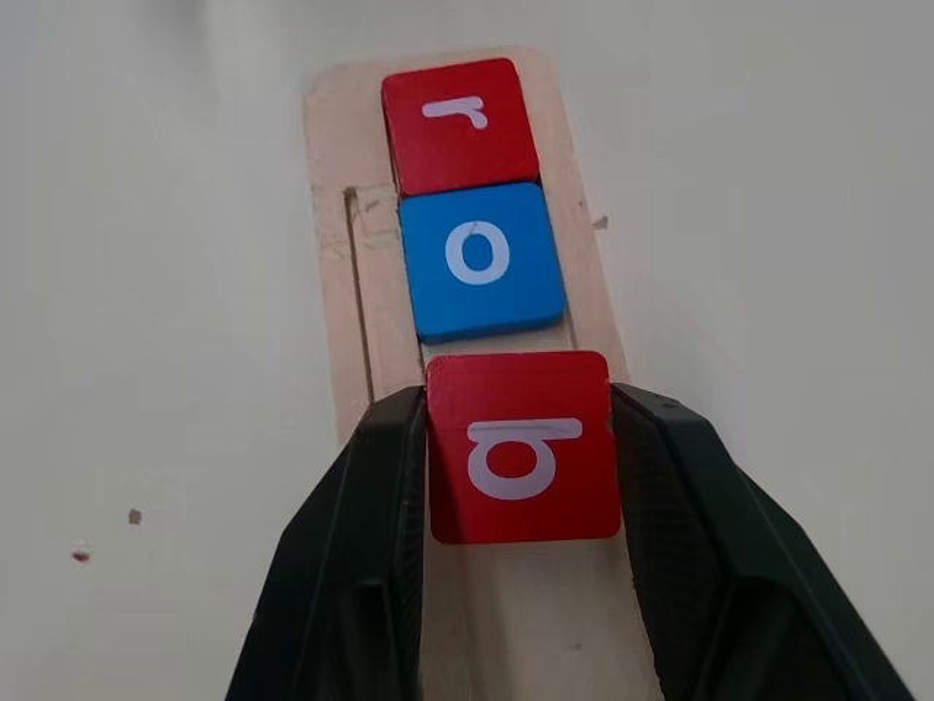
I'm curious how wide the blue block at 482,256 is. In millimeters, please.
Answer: approximately 31 mm
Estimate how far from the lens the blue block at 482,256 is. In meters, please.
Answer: approximately 0.118 m
